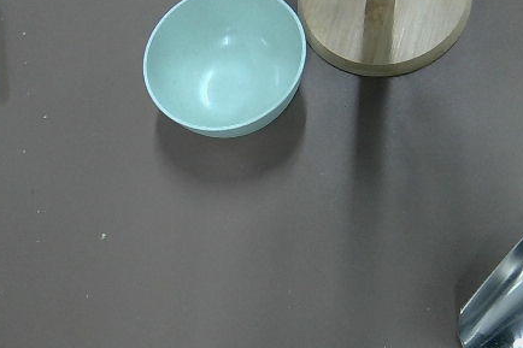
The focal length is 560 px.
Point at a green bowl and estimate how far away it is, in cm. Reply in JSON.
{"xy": [224, 59], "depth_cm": 50.0}
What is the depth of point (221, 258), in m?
0.462
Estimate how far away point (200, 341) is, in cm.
44.5
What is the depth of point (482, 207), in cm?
43.6
